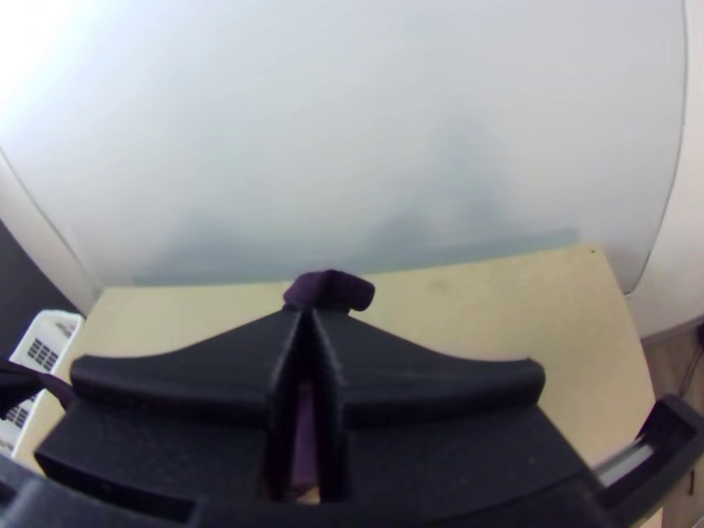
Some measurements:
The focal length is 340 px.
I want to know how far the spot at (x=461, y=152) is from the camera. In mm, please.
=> 528 millimeters.
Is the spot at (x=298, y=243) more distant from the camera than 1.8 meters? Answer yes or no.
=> No.
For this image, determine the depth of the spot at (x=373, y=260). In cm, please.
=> 73.7 centimeters.
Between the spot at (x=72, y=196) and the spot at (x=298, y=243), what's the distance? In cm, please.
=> 72.3 centimeters.
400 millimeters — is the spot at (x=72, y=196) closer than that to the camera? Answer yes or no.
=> No.
